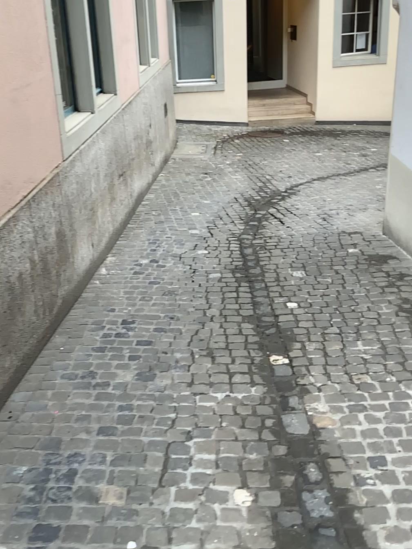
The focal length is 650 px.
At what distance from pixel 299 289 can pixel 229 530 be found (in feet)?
8.05

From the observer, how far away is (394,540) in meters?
2.33

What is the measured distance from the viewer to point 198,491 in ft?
8.55

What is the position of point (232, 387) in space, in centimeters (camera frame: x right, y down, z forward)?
(13, 57, 338)

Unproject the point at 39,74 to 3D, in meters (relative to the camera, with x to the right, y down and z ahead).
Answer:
(-0.97, -1.17, 3.71)

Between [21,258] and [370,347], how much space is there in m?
2.00

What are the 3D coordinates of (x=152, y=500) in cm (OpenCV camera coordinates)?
(-20, 85, 255)

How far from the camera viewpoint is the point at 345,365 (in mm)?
3538

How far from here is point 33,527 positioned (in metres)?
2.40

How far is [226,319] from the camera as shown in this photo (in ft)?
13.8

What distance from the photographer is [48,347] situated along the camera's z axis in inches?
151

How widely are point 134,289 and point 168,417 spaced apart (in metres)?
1.78

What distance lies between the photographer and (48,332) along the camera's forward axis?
4010 mm

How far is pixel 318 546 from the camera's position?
2.32m

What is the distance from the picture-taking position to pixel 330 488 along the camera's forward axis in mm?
2603

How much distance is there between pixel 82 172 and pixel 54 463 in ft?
8.39

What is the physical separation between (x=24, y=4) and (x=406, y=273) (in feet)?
10.5
